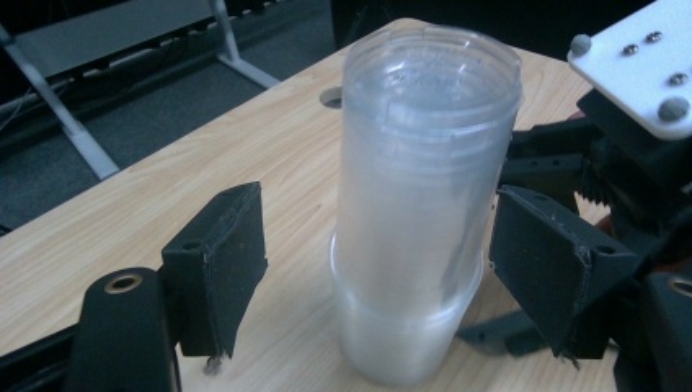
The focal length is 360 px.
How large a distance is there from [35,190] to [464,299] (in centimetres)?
156.6

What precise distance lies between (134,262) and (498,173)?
0.288 metres

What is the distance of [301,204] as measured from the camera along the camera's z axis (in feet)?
1.056

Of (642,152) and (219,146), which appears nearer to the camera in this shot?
(642,152)

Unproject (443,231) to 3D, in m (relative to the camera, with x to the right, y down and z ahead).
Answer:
(0.031, 0.011, 0.115)

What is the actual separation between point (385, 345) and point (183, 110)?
5.217 ft

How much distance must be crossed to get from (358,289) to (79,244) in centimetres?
27.9

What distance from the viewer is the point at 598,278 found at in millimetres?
67

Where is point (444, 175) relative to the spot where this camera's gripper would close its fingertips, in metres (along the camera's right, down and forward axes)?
(0.018, -0.013, -0.015)

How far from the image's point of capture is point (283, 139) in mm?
387

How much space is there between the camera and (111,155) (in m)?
1.332

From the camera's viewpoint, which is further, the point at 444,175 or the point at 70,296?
the point at 70,296

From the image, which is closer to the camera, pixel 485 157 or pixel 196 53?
pixel 485 157

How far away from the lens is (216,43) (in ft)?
6.397

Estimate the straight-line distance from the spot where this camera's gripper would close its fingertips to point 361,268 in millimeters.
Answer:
34

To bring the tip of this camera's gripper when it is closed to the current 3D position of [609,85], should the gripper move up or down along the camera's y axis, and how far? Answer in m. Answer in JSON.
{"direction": "up", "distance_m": 0.043}

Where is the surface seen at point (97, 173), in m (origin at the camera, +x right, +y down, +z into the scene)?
(-0.863, -0.078, 1.219)

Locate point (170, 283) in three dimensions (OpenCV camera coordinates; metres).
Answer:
(-0.034, 0.017, 0.069)

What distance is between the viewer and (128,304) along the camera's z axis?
6.0cm

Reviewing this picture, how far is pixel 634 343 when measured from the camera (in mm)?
65

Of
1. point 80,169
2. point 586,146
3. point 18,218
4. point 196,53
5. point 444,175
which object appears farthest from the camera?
point 196,53

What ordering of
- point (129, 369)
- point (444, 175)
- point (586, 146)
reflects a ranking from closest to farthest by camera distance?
1. point (129, 369)
2. point (444, 175)
3. point (586, 146)

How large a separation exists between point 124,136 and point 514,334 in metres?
1.614

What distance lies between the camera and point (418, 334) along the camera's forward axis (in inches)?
6.17

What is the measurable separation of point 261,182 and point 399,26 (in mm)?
379

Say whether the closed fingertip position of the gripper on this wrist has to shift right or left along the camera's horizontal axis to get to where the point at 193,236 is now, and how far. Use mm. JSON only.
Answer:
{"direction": "left", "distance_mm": 41}

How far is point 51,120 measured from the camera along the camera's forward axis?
1516mm
